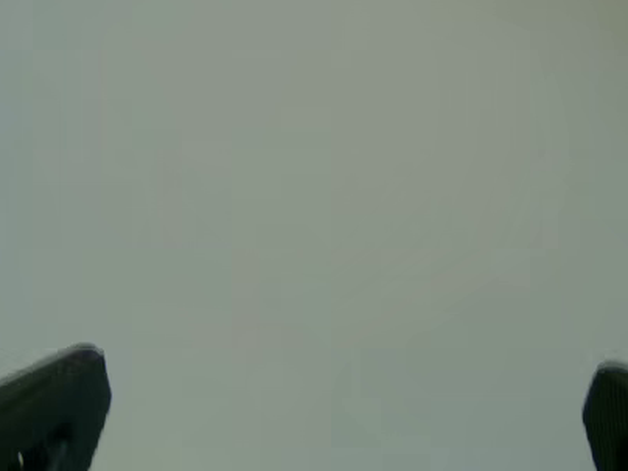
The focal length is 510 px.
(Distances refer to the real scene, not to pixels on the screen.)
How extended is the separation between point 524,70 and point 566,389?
9.84 inches

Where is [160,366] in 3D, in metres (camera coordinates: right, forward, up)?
(-0.121, 0.400, -0.103)

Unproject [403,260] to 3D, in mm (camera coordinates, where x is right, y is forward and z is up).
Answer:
(69, 389, -19)

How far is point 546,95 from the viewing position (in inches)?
14.95

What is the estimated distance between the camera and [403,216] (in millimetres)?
387

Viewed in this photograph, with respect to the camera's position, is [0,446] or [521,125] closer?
[0,446]

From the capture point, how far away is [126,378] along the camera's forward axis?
15.78 inches

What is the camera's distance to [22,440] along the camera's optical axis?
0.07 metres

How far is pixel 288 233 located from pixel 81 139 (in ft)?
0.58

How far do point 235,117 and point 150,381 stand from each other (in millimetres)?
218

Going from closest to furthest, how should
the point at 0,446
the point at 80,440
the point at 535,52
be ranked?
the point at 0,446 → the point at 80,440 → the point at 535,52

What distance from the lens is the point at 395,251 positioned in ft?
1.28

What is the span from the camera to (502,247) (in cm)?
38.7

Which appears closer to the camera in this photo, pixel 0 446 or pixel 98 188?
pixel 0 446

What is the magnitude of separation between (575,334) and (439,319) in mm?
108

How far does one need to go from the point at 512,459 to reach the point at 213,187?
31.8cm

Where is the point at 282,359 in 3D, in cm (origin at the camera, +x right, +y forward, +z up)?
(-2.5, 39.7, -9.8)

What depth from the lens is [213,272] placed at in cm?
39.4

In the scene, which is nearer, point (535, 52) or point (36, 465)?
point (36, 465)

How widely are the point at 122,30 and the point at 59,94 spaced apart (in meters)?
0.07

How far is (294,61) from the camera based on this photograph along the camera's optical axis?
38.2 centimetres

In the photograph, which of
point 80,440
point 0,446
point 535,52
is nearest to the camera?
point 0,446

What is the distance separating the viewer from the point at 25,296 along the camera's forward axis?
39.8cm
